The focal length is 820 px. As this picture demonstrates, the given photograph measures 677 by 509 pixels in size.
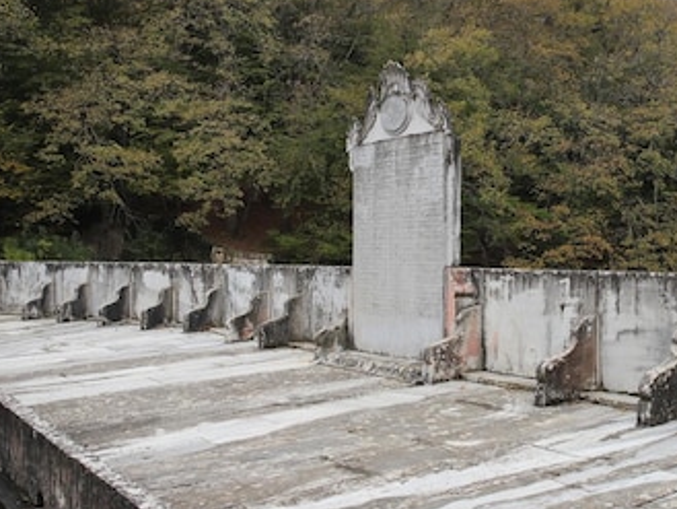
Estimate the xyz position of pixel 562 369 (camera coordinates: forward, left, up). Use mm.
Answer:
(7273, -2041, -1048)

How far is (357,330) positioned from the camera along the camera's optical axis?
10556mm

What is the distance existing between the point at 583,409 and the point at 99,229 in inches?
1016

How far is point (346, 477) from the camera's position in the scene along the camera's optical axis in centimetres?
537

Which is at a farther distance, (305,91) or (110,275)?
(305,91)

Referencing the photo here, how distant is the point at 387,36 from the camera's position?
27.7m

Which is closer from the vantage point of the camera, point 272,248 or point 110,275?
point 110,275

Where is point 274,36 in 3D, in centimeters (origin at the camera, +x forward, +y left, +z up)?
(2848, 214, 748)

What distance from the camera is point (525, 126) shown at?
24.7m

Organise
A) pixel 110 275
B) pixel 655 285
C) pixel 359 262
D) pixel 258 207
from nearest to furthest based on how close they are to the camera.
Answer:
pixel 655 285 < pixel 359 262 < pixel 110 275 < pixel 258 207

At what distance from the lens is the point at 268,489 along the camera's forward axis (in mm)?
5221

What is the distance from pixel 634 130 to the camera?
77.7 feet

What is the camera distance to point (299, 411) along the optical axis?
761cm

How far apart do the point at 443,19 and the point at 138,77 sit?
10.6m

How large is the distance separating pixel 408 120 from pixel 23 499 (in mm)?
6024

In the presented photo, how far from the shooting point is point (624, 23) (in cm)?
2834

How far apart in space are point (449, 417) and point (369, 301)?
3.42 meters

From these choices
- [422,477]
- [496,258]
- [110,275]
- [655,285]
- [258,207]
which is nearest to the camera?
[422,477]

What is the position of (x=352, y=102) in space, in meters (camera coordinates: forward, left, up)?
(25.42, -0.48, 4.71)

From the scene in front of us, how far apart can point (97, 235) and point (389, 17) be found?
1295 centimetres

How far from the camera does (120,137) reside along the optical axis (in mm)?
28357

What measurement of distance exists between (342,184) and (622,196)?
339 inches

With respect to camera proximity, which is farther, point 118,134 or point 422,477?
point 118,134
